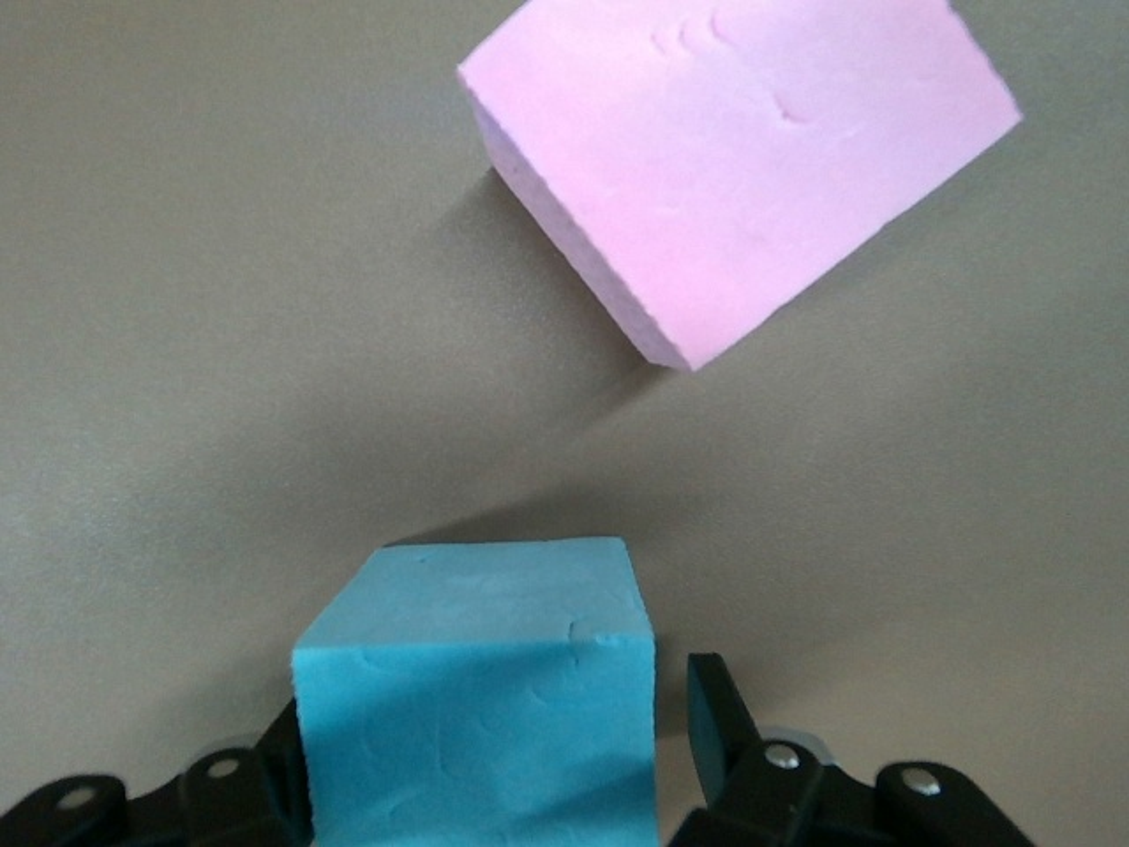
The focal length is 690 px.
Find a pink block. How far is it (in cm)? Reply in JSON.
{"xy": [702, 150], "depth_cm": 10.1}
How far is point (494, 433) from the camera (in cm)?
16.6
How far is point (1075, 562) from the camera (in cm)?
17.0
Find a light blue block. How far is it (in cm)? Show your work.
Pixel: (477, 678)
Edges: (297, 698), (654, 691)
Size in pixels = sqrt((654 - 297)**2 + (698 - 691)**2) = 357 px
Real size ~ 6.1 cm
Distance = focal length * real size / size in pixels = 690 * 6.1 / 357 = 11.8 cm
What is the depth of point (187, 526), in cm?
16.9
